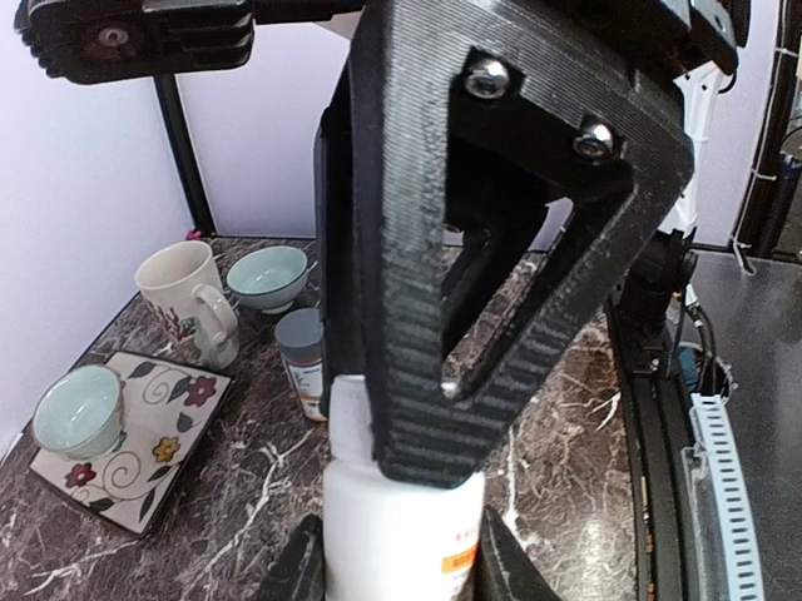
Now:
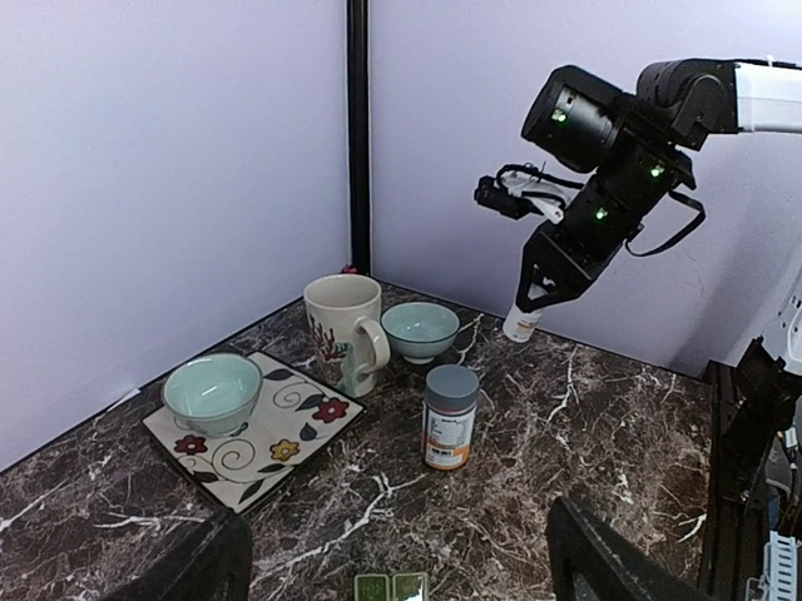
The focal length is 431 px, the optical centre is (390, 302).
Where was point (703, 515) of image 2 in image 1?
[616, 394]
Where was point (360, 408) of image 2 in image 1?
[227, 380]
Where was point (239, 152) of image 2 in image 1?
[44, 149]
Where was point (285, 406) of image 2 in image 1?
[156, 401]
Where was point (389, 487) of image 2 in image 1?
[278, 456]
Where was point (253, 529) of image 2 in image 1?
[163, 543]
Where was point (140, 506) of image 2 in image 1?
[57, 557]
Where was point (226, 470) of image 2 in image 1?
[118, 490]
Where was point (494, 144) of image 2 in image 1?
[307, 65]
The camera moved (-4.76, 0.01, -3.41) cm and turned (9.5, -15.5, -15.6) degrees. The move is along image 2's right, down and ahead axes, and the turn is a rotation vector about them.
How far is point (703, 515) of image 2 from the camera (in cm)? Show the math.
In image 1: (616, 394)
Lens distortion: too large to triangulate
Depth by eye ≈ 33.9 cm
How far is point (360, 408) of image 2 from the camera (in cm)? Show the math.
In image 1: (227, 380)
Lens distortion: too large to triangulate
Depth by eye ≈ 50.0 cm
